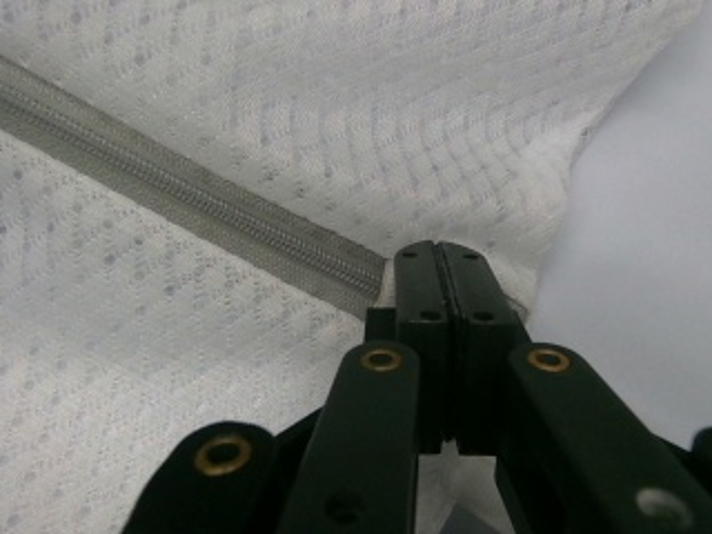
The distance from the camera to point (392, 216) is 117 millimeters.
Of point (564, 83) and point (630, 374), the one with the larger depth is point (564, 83).
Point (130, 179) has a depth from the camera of 132 millimeters.
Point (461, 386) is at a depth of 73 millimeters.
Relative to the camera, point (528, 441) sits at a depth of 60 millimeters.
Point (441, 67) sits 131 millimeters from the camera.
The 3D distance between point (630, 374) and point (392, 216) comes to 66 millimeters.
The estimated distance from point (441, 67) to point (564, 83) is 34 millimeters.
